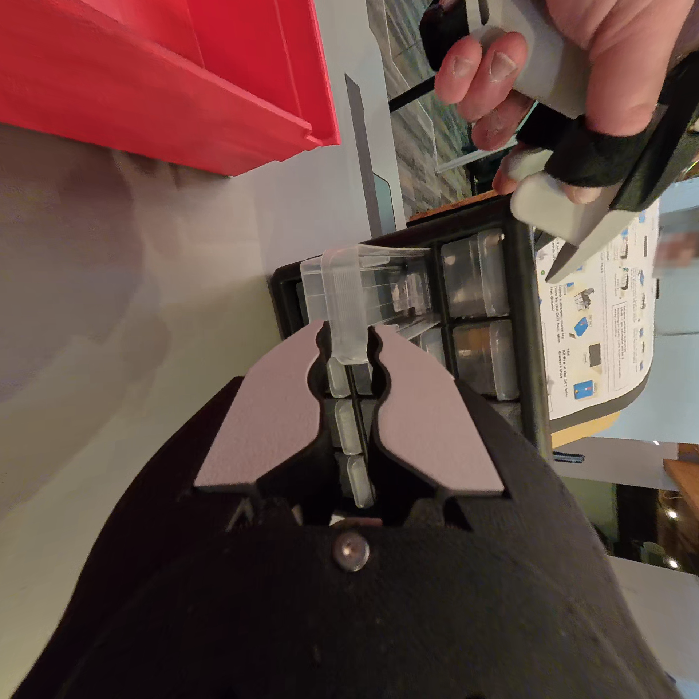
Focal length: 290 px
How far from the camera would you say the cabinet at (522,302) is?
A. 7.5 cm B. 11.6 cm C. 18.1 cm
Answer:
C
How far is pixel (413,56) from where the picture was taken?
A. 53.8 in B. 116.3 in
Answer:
B
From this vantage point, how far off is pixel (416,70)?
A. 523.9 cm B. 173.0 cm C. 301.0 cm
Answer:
C
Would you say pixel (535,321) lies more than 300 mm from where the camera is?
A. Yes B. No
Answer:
B
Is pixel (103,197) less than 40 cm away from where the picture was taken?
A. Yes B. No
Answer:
A
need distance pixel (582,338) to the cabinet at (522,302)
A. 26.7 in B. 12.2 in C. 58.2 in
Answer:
B
